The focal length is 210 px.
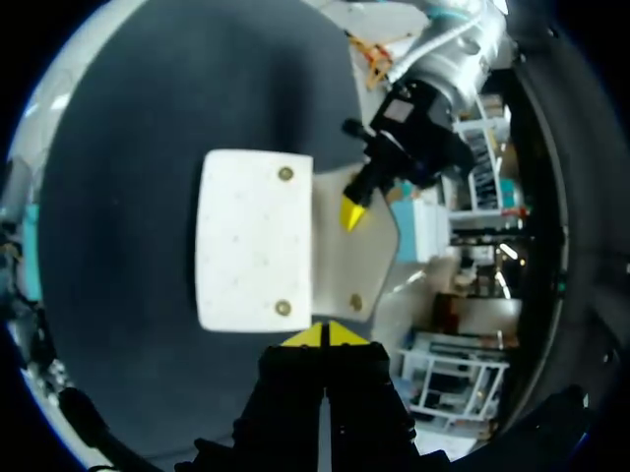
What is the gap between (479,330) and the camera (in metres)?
2.784

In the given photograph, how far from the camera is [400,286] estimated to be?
2.784 meters

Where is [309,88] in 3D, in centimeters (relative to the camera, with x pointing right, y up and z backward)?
(-3.4, 35.4, -38.1)

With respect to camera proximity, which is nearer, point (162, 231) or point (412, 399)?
point (162, 231)

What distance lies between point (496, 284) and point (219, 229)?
4295 mm

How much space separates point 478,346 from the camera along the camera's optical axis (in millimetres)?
1987

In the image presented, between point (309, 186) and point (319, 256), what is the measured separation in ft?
0.298

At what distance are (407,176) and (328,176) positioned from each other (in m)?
0.105

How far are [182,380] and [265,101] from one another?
1.502ft

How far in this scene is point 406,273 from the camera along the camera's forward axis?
295.3 centimetres

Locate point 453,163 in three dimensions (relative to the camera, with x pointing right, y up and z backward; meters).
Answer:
(0.118, 0.073, -0.154)

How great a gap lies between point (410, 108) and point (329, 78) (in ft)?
1.397

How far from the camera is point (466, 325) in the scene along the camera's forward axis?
3.009 meters

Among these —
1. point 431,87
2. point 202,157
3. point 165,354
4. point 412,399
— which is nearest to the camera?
point 431,87

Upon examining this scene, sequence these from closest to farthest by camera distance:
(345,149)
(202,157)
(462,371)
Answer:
(202,157) < (345,149) < (462,371)

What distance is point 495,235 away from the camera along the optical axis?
82.03 inches

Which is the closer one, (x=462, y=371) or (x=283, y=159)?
(x=283, y=159)

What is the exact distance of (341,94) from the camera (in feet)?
1.555

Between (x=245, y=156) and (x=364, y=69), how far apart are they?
3274 millimetres

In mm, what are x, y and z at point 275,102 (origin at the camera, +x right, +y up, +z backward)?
(-91, 261, -314)

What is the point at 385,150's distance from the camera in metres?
0.186

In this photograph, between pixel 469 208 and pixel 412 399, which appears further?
pixel 412 399

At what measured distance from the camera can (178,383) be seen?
0.598ft
